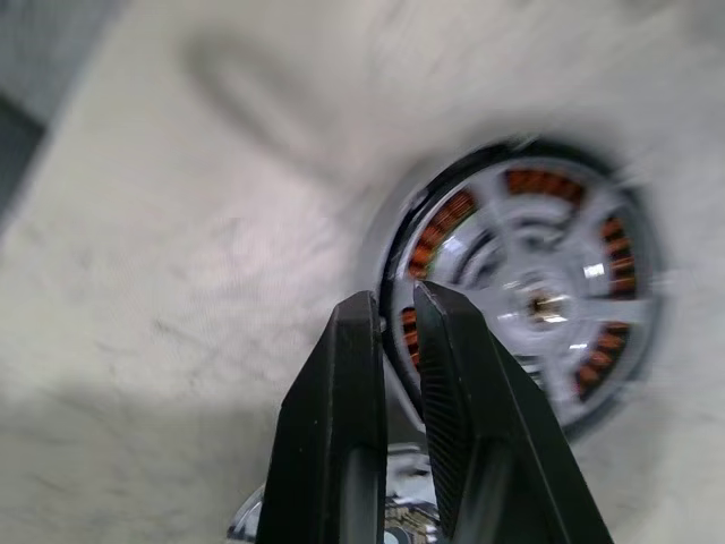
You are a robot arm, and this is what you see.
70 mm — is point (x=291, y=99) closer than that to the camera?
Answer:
no
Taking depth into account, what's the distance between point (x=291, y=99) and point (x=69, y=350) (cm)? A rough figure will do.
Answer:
about 11 cm
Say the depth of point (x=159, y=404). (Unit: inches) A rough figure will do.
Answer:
about 6 in
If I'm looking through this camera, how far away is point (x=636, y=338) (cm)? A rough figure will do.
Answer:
about 15 cm
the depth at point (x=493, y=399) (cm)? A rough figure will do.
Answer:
about 6 cm
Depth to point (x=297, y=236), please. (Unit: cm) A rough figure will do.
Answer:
about 15 cm
